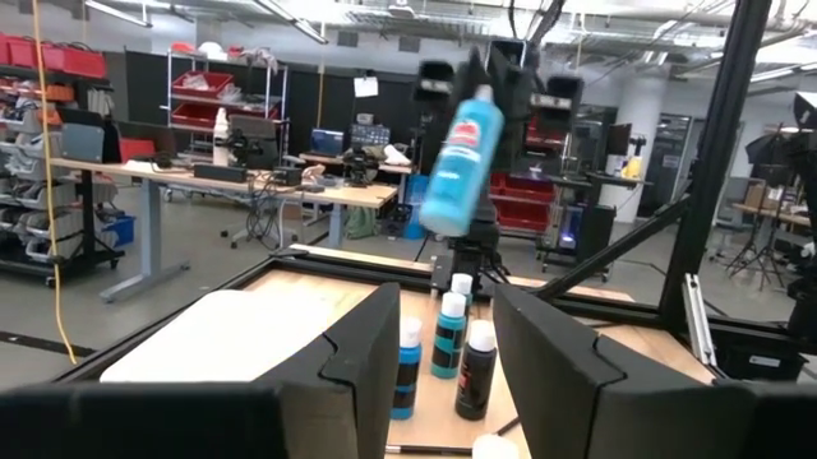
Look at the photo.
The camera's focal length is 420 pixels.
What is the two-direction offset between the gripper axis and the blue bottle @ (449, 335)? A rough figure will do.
Right: 3 centimeters, down: 22 centimeters

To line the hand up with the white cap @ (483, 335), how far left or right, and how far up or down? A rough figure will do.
Right: 6 centimeters, down: 18 centimeters

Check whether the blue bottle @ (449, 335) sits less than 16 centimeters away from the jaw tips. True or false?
False

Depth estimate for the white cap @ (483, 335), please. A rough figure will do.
Approx. 41 centimeters

